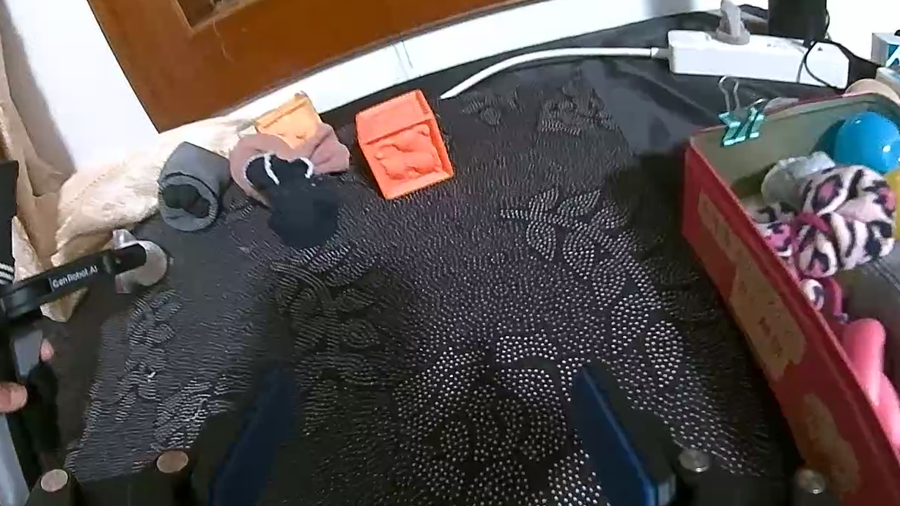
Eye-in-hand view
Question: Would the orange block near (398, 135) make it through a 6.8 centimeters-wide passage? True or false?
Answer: true

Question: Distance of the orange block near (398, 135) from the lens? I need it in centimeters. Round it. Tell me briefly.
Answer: About 29 centimeters from the camera.

